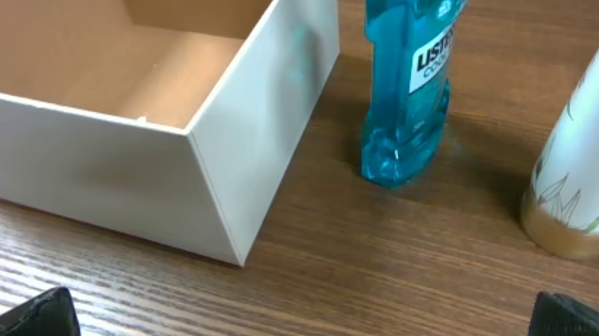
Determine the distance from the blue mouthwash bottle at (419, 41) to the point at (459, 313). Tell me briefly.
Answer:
Around 12.6 cm, point to point.
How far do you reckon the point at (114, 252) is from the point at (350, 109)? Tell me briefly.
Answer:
Around 16.6 cm.
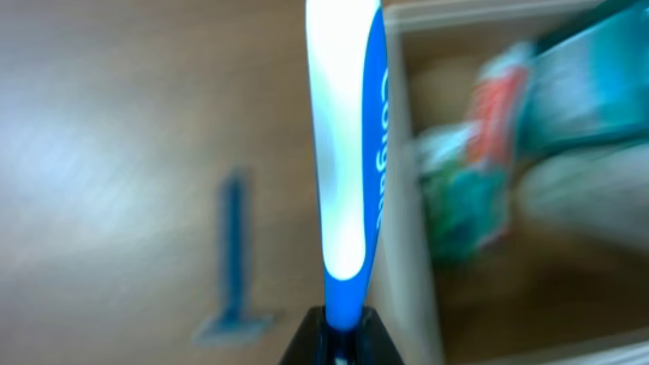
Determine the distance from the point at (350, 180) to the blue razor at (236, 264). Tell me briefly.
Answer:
Around 23.4 cm, point to point.
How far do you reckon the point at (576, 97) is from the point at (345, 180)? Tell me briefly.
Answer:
Around 21.6 cm.
